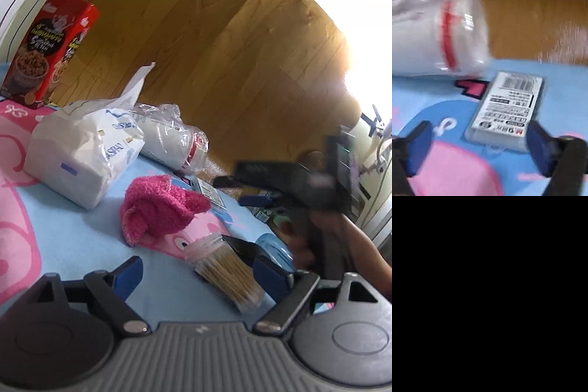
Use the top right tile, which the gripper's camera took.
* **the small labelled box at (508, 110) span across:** 5.4 cm
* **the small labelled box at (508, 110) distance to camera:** 23.4 cm
